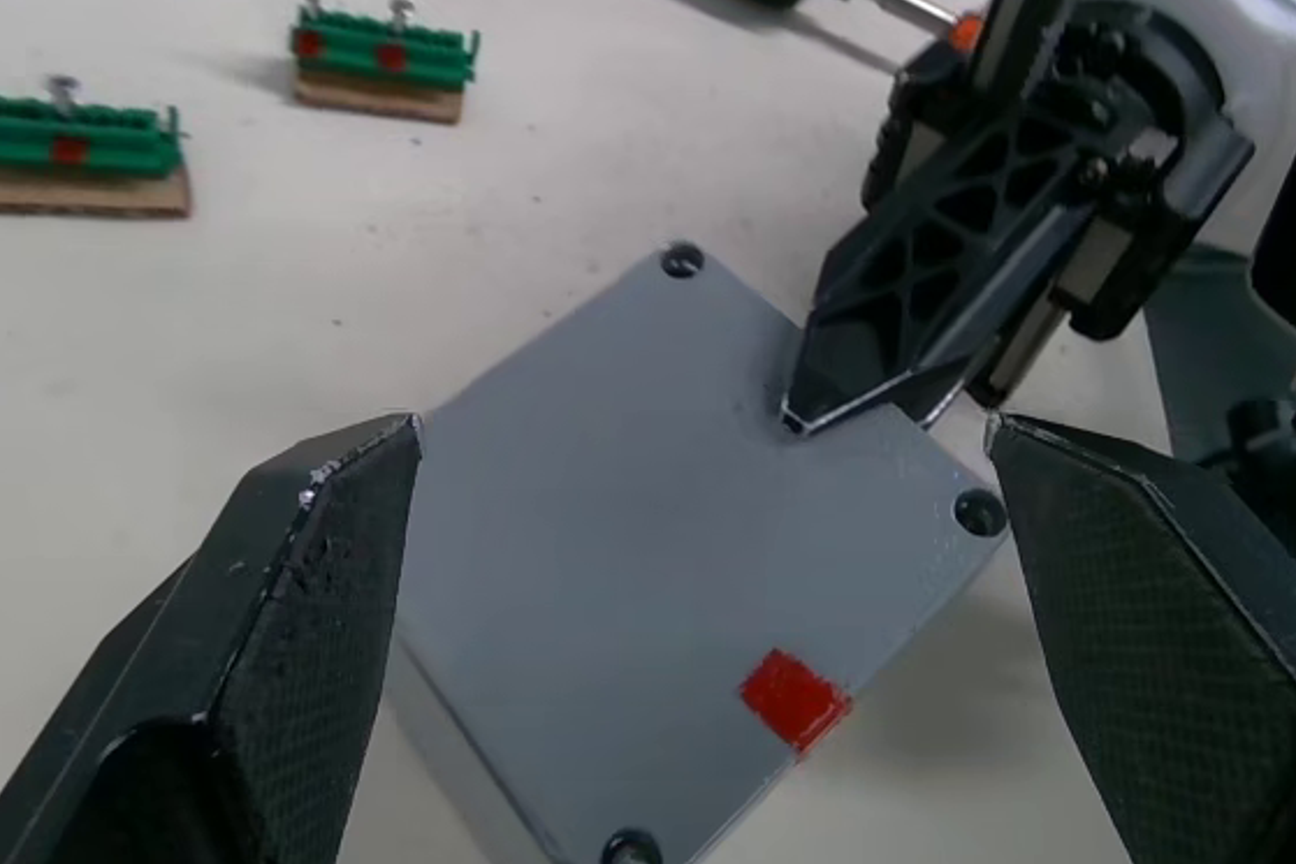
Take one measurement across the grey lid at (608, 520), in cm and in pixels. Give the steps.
Real span ≈ 5.8 cm
Endpoints: (469, 385), (758, 665)
Span in pixels = √((758 − 469)² + (665 − 385)²) = 402 px
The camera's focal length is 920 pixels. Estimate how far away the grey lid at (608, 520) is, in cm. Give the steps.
Distance = focal length × real span ÷ span in pixels = 920 × 5.8 ÷ 402 = 13.3 cm
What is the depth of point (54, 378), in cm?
17.9
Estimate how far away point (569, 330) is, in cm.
14.7
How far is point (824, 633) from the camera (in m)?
0.12
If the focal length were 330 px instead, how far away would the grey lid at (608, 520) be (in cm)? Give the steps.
Distance = focal length × real span ÷ span in pixels = 330 × 5.8 ÷ 402 = 4.8 cm
